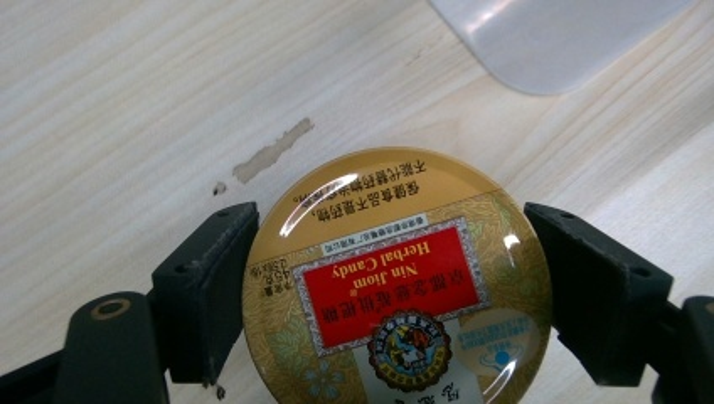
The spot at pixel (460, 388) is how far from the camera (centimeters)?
About 7 cm.

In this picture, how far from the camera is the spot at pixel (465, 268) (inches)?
About 3 in from the camera.

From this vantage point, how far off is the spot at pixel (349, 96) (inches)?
The spot at pixel (349, 96) sits about 6 in away.

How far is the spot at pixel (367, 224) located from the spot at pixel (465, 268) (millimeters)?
Best guess: 22 mm.

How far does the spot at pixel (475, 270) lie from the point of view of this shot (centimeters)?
Its depth is about 7 cm.

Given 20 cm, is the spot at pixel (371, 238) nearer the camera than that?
Yes.

